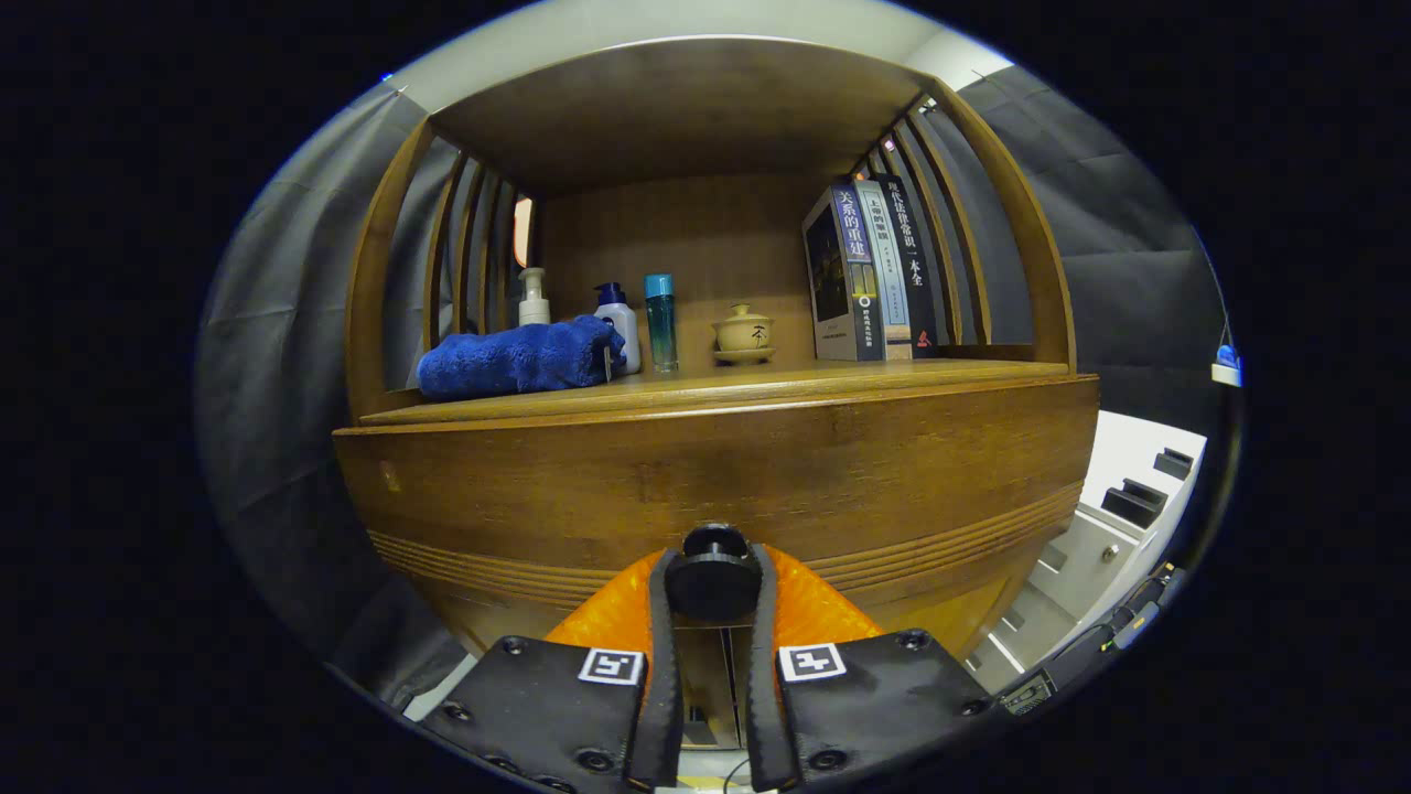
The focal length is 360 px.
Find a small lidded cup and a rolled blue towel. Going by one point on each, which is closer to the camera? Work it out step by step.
Small lidded cup: at (744, 331), depth ≈ 46.8 cm
Rolled blue towel: at (518, 357), depth ≈ 24.5 cm
Compare the depths: 24.5 < 46.8
Closer to the camera: rolled blue towel
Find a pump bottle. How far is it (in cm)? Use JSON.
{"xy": [534, 298], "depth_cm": 44.7}
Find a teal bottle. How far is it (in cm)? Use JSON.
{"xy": [661, 322], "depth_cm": 47.4}
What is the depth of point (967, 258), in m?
0.255
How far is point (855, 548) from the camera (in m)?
0.149
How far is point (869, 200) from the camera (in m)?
0.319
